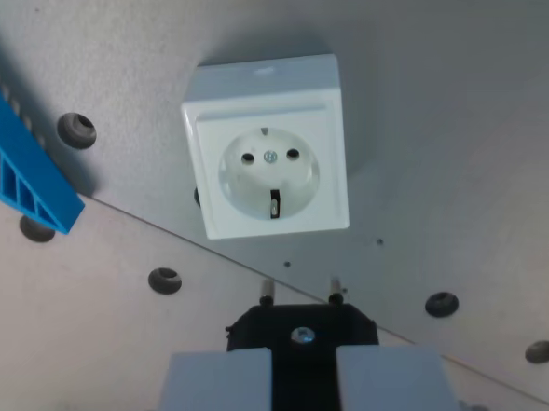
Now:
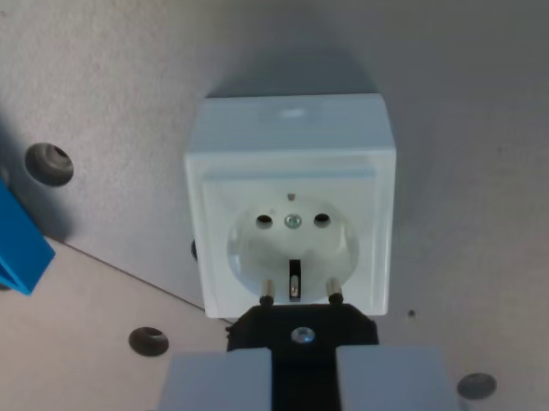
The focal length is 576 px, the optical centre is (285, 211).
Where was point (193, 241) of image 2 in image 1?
[195, 186]
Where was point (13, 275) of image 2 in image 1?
[53, 217]
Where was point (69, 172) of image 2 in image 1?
[92, 138]
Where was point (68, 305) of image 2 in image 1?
[97, 251]
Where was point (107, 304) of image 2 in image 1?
[129, 249]
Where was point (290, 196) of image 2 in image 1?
[263, 130]
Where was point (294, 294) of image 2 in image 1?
[274, 213]
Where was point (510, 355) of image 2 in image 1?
[467, 274]
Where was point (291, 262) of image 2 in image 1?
[272, 192]
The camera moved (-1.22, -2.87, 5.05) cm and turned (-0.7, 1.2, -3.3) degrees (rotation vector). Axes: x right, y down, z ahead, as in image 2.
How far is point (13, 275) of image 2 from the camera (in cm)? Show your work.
In image 1: (53, 217)
Lens distortion: small
Corrected for the turn = (53, 217) rotated by (0.7, -1.2, 3.3) degrees = (39, 196)
Disparity in y = 196 - 275 = -79 px
Pixels from centre = 196 - 211 = -15 px
Depth = (focal length · move down - pixels from centre · move ahead) / disparity = (576 · (-2.87) - (-15) · 5.05) / (-79) = (-1653.12 - (-75.75)) / (-79) = -1577.37 / (-79) = 20.0 cm
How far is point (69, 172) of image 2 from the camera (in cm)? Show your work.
In image 1: (92, 138)
Lens distortion: small
Corrected for the turn = (92, 138) rotated by (0.7, -1.2, 3.3) degrees = (83, 119)
Disparity in y = 119 - 172 = -53 px
Pixels from centre = 119 - 211 = -92 px
Depth = (focal length · move down - pixels from centre · move ahead) / disparity = (576 · (-2.87) - (-92) · 5.05) / (-53) = (-1653.12 - (-464.6)) / (-53) = -1188.52 / (-53) = 22.4 cm
